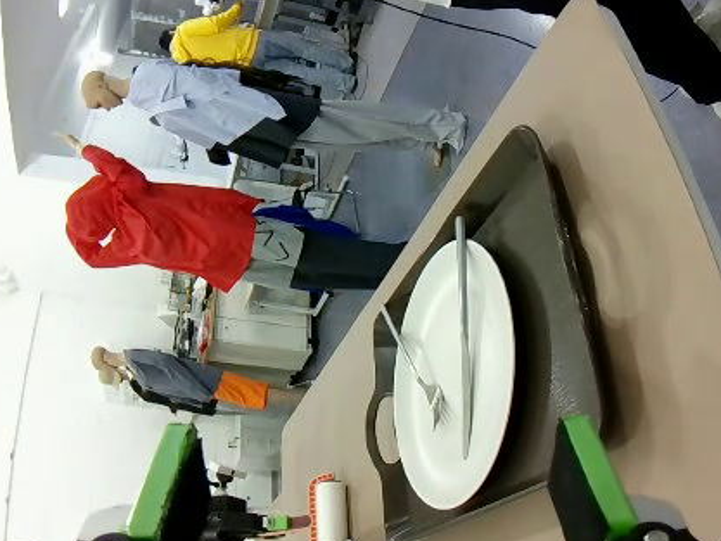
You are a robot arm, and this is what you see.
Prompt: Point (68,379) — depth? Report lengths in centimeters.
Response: approximately 512.9 cm

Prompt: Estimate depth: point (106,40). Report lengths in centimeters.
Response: approximately 452.5 cm

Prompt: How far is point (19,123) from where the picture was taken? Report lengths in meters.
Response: approximately 4.062 m

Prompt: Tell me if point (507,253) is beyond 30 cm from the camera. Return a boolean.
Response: true

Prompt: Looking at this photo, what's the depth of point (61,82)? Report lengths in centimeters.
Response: approximately 434.9 cm

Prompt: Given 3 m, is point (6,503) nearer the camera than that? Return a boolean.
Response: false

